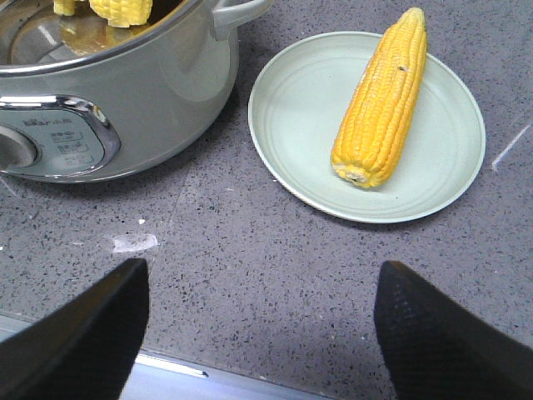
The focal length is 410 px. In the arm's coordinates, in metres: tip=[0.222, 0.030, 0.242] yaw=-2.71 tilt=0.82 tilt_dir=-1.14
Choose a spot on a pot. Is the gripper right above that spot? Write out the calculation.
Pot: at (102, 102)
Where the gripper would land: (259, 347)
Error right in the image ~ -0.095 m
Error up in the image ~ 0.125 m
Image right, in the arm's axes = (cos(yaw), sin(yaw)) = (cos(-2.71), sin(-2.71)) = (-0.908, -0.418)
Image up, in the arm's axes = (-sin(yaw), cos(yaw)) = (0.418, -0.908)
Move = error right * image right + error up * image up = -0.095 * (-0.908, -0.418) + 0.125 * (0.418, -0.908) = (0.139, -0.074) m
Target = tip + move = (0.222, 0.030) + (0.139, -0.074) = (0.361, -0.044) m
Length of the move = sqrt(0.139**2 + (-0.074)**2) = 0.157 m
Lined up (within 0.02 m)? 0.157 >= 0.02, so no
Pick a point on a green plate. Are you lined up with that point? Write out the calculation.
Green plate: at (302, 92)
Where the gripper would land: (259, 347)
Error right in the image ~ 0.036 m
Error up in the image ~ 0.219 m
Image right, in the arm's axes = (cos(yaw), sin(yaw)) = (cos(-2.71), sin(-2.71)) = (-0.908, -0.418)
Image up, in the arm's axes = (-sin(yaw), cos(yaw)) = (0.418, -0.908)
Move = error right * image right + error up * image up = 0.036 * (-0.908, -0.418) + 0.219 * (0.418, -0.908) = (0.059, -0.214) m
Target = tip + move = (0.222, 0.030) + (0.059, -0.214) = (0.281, -0.184) m
Length of the move = sqrt(0.059**2 + (-0.214)**2) = 0.222 m
Lined up (within 0.02 m)? 0.222 >= 0.02, so no
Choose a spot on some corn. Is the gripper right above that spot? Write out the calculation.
Corn: at (367, 149)
Where the gripper would land: (259, 347)
Error right in the image ~ 0.077 m
Error up in the image ~ 0.134 m
Image right, in the arm's axes = (cos(yaw), sin(yaw)) = (cos(-2.71), sin(-2.71)) = (-0.908, -0.418)
Image up, in the arm's axes = (-sin(yaw), cos(yaw)) = (0.418, -0.908)
Move = error right * image right + error up * image up = 0.077 * (-0.908, -0.418) + 0.134 * (0.418, -0.908) = (-0.014, -0.154) m
Target = tip + move = (0.222, 0.030) + (-0.014, -0.154) = (0.208, -0.124) m
Length of the move = sqrt((-0.014)**2 + (-0.154)**2) = 0.155 m
Lined up (within 0.02 m)? 0.155 >= 0.02, so no
